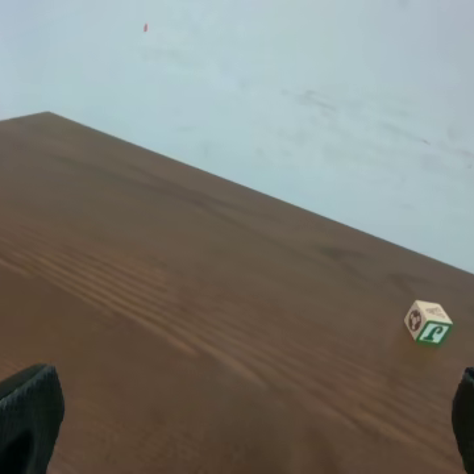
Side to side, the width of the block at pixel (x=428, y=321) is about 4 centimeters.
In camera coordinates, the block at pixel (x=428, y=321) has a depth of 41 centimeters.
